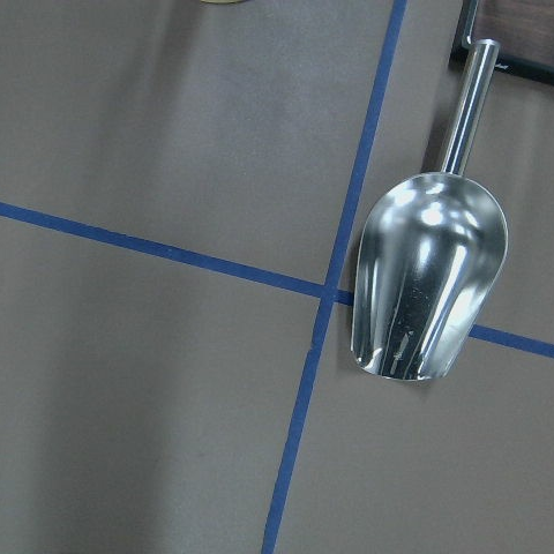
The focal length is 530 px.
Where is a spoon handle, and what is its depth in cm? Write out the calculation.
Pixel: (483, 54)
Endpoints: (450, 172), (487, 39)
Apparent size = √((487 - 450)² + (172 - 39)²) = 138 px
Physical size ≈ 9.2 cm
Depth = focal length × physical size / apparent size = 530 × 9.2 / 138 = 35.3 cm
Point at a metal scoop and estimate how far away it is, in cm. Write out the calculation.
Pixel: (434, 239)
Endpoints: (394, 187), (505, 244)
Apparent size = √((505 - 394)² + (244 - 187)²) = 125 px
Physical size ≈ 8.1 cm
Depth = focal length × physical size / apparent size = 530 × 8.1 / 125 = 34.3 cm
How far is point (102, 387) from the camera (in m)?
0.39
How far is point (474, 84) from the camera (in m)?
0.37
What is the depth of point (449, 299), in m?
0.36
